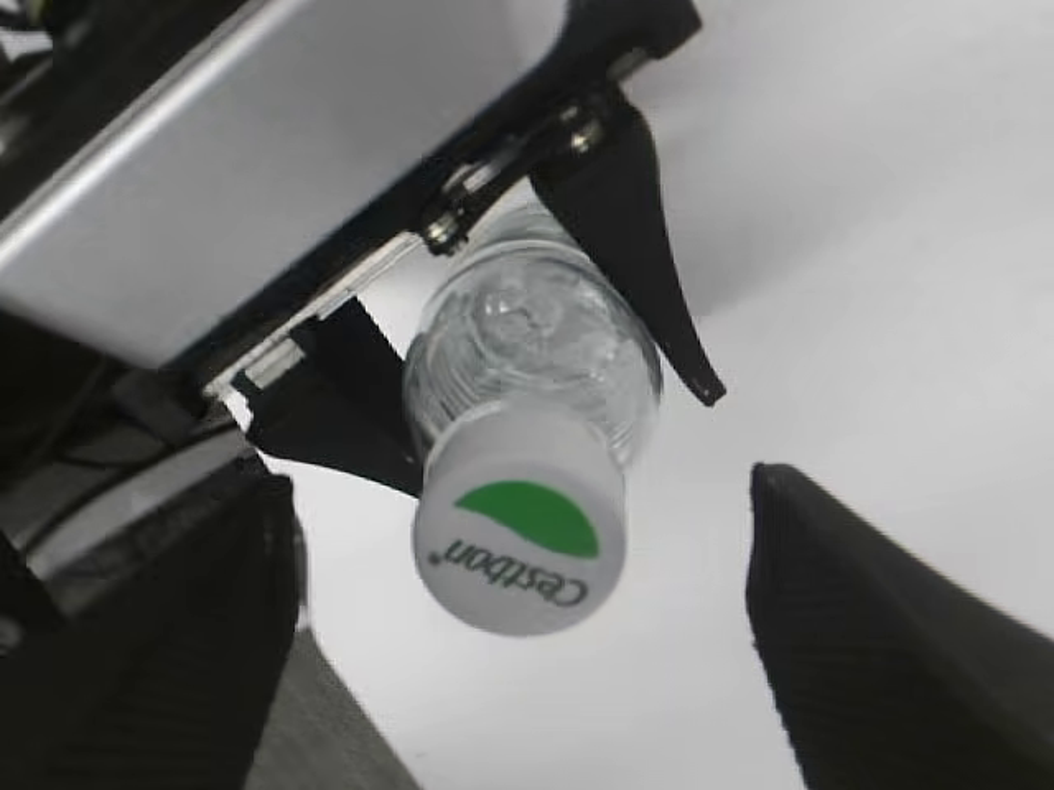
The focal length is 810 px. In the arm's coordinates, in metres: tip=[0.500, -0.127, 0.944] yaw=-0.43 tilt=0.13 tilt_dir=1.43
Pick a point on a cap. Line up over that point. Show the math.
Cap: pixel (519, 540)
Going straight down, the gripper lands at: (523, 534)
Error right in the picture ≈ 0.000 m
Error up in the picture ≈ 0.005 m
Picture right, in the arm's axes = (cos(yaw), sin(yaw)) = (cos(-0.43), sin(-0.43)) = (0.909, -0.417)
Picture up, in the arm's axes = (-sin(yaw), cos(yaw)) = (0.417, 0.909)
Move = error right × picture right + error up × picture up = 0.000 × (0.909, -0.417) + 0.005 × (0.417, 0.909) = (0.002, 0.005) m
New position = tip + move = (0.500, -0.127) + (0.002, 0.005) = (0.502, -0.122) m
Length of the move = √(0.002² + 0.005²) = 0.005 m
Lined up before moving (within 0.02 m)? 0.005 < 0.02, so yes
